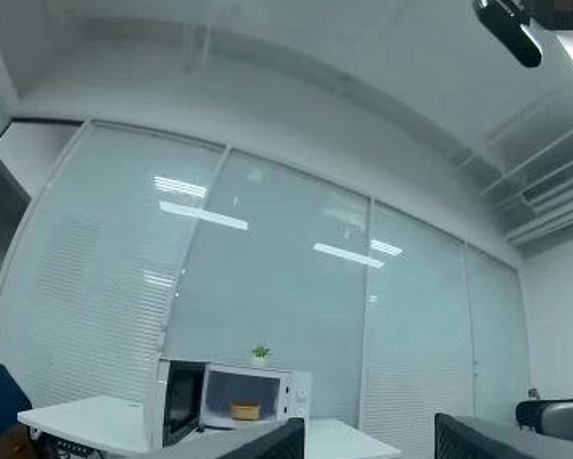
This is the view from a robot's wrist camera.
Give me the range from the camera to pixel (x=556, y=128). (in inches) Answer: Depth: 60.9 in.
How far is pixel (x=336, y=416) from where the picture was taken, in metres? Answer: The camera is 1.015 m from pixel (x=336, y=416).
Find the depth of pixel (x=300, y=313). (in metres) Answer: Maybe 1.282 m.
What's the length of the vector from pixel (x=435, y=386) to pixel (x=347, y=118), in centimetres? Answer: ~239.1 cm
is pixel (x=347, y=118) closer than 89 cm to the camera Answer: No.
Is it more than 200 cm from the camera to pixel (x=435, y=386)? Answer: No.
